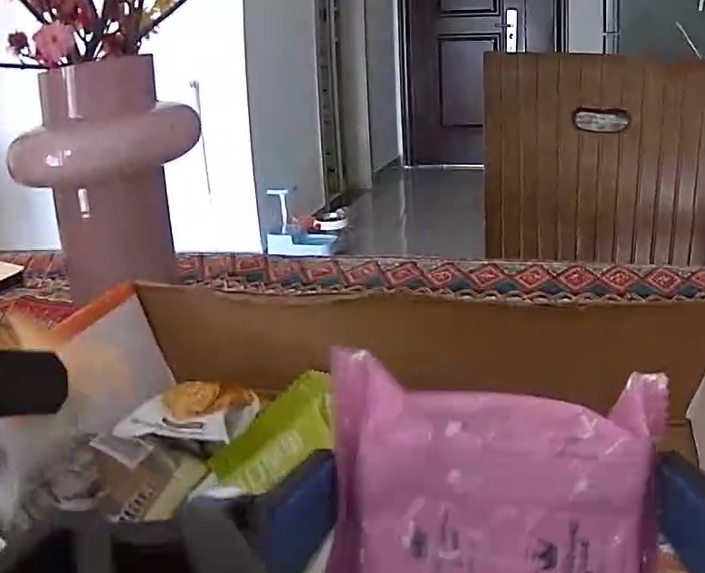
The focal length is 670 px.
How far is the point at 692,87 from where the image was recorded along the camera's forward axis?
93.5cm

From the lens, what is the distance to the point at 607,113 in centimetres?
100.6

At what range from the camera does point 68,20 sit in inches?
15.83

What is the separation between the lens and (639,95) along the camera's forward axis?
0.981 m

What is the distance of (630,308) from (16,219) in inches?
145.90

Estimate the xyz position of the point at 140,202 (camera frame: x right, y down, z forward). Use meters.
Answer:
(-0.154, -0.060, 0.466)

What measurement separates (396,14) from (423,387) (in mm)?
4557

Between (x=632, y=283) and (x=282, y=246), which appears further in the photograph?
(x=282, y=246)

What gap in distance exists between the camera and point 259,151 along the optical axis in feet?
9.460

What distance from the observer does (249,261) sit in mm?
632

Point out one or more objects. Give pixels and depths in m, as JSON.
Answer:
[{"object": "pink snack pouch", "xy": [493, 511], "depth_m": 0.115}]

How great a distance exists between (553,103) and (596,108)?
72 millimetres

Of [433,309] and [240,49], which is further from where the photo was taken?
[240,49]

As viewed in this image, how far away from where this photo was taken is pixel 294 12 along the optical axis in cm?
308.5

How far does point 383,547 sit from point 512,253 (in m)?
1.041

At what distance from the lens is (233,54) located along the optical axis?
269.3 cm

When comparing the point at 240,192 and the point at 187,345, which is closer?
the point at 187,345

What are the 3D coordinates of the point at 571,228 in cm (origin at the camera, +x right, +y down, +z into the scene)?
(36.0, -9.8, 107.0)
